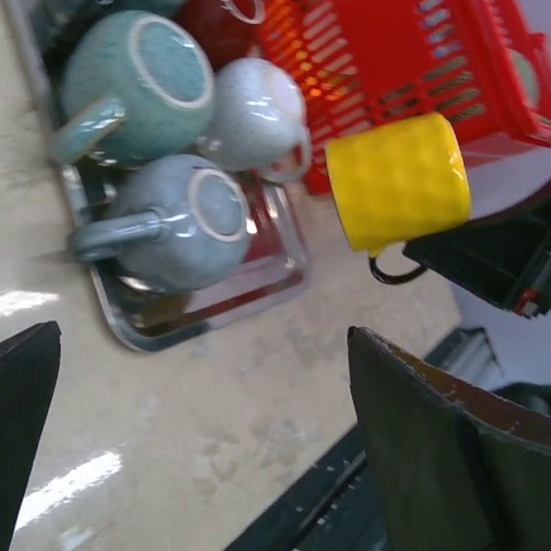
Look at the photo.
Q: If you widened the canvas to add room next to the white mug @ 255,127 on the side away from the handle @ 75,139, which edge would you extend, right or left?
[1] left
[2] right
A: 2
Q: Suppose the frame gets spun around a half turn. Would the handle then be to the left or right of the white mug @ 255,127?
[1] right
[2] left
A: 1
